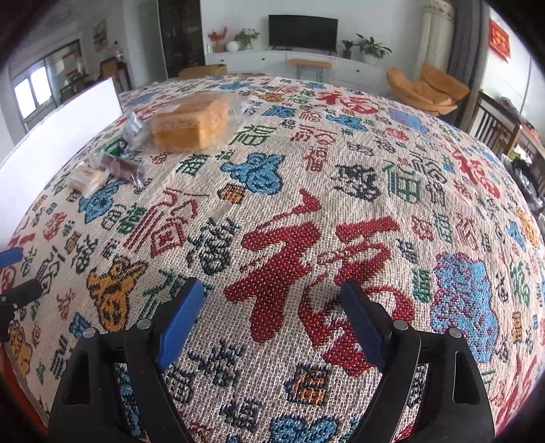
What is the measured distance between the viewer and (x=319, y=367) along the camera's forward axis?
89mm

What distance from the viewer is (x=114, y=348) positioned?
0.053 metres

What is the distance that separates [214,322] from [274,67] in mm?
2872

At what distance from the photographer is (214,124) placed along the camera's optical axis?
19.4cm

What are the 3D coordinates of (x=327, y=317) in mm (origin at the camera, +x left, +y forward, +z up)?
(-33, 107, -52)

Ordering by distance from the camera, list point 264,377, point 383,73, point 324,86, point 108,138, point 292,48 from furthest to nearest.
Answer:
point 292,48
point 383,73
point 324,86
point 108,138
point 264,377

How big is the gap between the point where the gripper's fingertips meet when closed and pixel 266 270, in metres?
0.010

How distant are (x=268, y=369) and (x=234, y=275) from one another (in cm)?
5.9

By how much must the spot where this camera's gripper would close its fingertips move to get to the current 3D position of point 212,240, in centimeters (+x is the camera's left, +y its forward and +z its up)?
(4.0, 0.9, 2.6)

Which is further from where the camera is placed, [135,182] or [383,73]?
[383,73]

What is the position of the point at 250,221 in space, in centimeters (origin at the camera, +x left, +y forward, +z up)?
(1.3, 14.9, 0.3)

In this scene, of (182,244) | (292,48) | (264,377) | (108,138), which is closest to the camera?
(264,377)

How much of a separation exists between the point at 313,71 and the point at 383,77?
86.5 centimetres

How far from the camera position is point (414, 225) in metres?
0.147

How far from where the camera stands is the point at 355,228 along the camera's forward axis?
145mm

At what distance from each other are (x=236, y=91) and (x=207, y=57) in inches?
115.71

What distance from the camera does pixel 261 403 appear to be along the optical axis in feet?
0.255

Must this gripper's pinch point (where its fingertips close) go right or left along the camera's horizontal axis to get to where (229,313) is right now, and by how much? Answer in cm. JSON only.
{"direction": "left", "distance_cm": 2.3}

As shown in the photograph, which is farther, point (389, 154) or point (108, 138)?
point (108, 138)

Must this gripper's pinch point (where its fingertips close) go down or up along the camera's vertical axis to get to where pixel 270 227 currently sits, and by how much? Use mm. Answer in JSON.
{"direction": "up", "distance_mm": 35}

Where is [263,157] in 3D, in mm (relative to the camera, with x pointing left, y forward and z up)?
(6, 198, 67)

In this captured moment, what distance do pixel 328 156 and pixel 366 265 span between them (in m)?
0.117

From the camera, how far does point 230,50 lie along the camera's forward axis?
211.9 centimetres

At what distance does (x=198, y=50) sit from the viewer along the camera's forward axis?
2148 millimetres

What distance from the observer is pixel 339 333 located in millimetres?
100

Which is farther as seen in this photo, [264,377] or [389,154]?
[389,154]

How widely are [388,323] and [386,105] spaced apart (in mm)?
454
